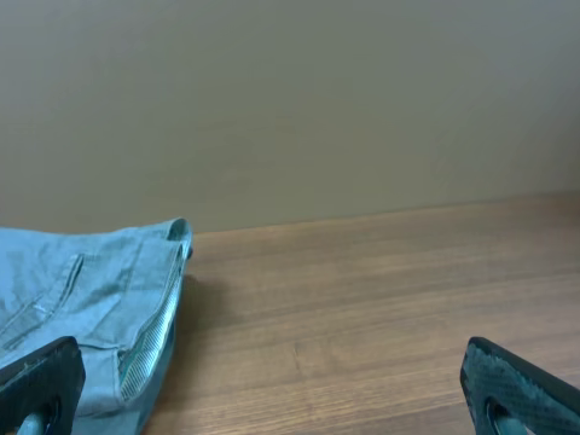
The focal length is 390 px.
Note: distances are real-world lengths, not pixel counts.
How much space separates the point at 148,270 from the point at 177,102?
27.2 centimetres

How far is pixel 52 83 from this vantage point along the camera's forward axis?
0.508 meters

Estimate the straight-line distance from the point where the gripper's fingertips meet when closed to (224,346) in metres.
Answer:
0.334

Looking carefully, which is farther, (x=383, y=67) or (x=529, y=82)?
(x=529, y=82)

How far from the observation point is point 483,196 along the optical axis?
72.1cm

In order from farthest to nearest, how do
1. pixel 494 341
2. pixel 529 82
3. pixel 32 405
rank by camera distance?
pixel 529 82 > pixel 494 341 > pixel 32 405

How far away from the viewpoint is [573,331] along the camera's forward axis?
1.368 ft

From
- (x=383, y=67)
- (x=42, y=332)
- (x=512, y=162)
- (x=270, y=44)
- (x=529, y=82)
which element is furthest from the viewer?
(x=512, y=162)

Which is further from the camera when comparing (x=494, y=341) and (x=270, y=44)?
(x=270, y=44)

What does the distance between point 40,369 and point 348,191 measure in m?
0.609

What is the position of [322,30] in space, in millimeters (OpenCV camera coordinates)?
(44, -259, 545)

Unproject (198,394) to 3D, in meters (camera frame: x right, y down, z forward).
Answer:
(-0.083, 0.161, 0.352)

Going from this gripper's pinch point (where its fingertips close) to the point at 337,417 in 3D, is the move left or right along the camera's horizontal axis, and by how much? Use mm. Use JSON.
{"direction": "right", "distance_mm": 44}

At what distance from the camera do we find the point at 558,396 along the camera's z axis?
67mm

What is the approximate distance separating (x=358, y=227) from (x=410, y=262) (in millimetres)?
121

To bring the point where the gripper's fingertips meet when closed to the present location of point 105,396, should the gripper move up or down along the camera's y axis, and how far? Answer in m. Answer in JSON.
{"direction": "down", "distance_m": 0.092}

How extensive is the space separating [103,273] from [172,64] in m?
0.302

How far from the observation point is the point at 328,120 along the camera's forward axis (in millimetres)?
602

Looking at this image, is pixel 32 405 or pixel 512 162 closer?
pixel 32 405

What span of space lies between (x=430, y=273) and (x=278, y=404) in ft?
0.915

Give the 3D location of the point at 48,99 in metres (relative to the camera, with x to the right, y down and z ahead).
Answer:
(-0.326, -0.159, 0.516)

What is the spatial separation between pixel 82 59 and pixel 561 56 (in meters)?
0.715

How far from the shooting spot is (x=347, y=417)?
33.0 centimetres

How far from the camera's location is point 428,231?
2.050 feet

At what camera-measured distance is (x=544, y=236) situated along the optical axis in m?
0.604

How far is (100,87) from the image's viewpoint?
1.711ft

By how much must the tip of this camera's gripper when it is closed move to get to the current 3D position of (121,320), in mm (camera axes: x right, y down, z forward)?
(-144, 57, 244)
